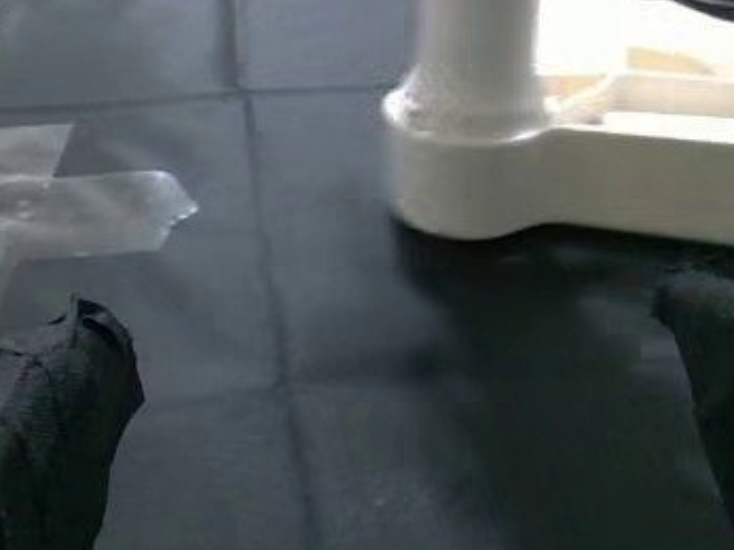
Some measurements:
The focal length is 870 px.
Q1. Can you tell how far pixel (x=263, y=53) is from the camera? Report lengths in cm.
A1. roughly 44.6 centimetres

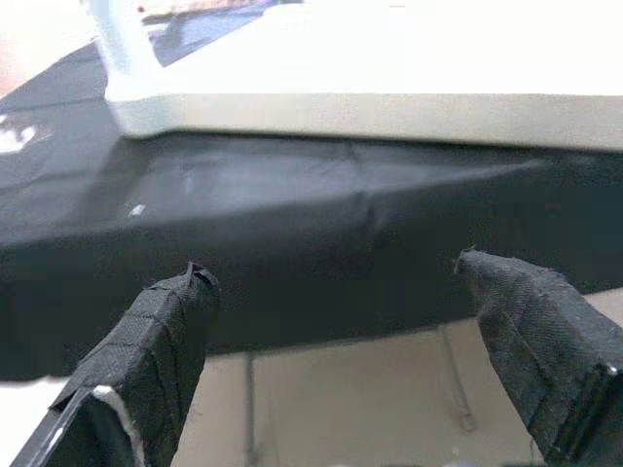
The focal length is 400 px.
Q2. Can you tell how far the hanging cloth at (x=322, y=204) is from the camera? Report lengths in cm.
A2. roughly 24.0 centimetres

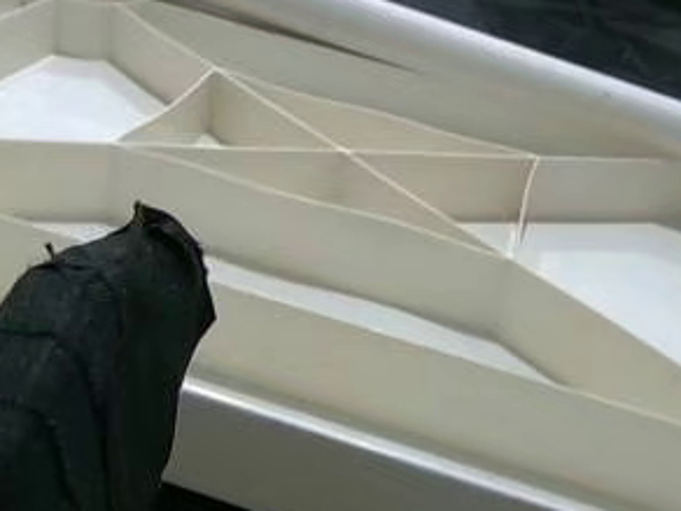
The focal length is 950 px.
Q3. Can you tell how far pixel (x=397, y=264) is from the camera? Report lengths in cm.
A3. roughly 36.1 centimetres

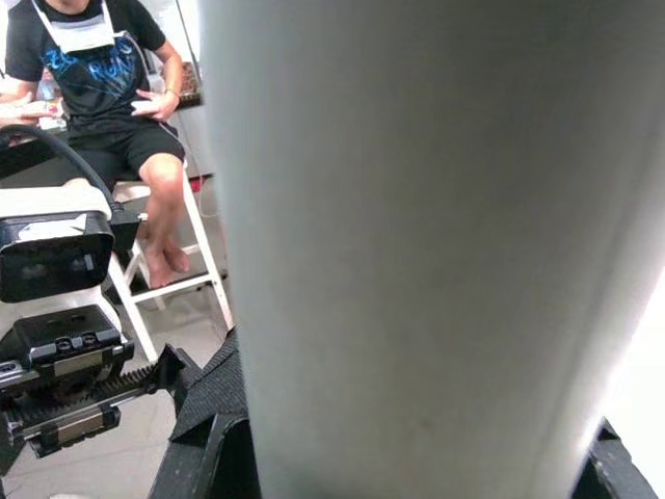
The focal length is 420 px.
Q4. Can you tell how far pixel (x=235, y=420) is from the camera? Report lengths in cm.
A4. roughly 6.6 centimetres

